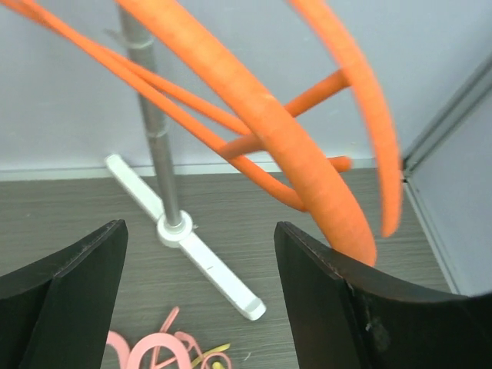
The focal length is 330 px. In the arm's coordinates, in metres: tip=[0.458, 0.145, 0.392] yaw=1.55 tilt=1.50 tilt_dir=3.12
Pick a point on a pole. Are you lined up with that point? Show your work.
Pole: pixel (137, 36)
Going straight down, the gripper lands at: (197, 361)
Error right in the image ≈ -0.045 m
Error up in the image ≈ 0.156 m
Image right, in the arm's axes = (cos(yaw), sin(yaw)) = (cos(1.55), sin(1.55)) = (0.021, 1.000)
Image up, in the arm's axes = (-sin(yaw), cos(yaw)) = (-1.000, 0.021)
Move = error right × image right + error up × image up = -0.045 × (0.021, 1.000) + 0.156 × (-1.000, 0.021) = (-0.157, -0.042) m
New position = tip + move = (0.458, 0.145) + (-0.157, -0.042) = (0.301, 0.103) m
Distance to move = √((-0.157)² + (-0.042)²) = 0.163 m
Lined up (within 0.02 m)? 0.163 ≥ 0.02, so no
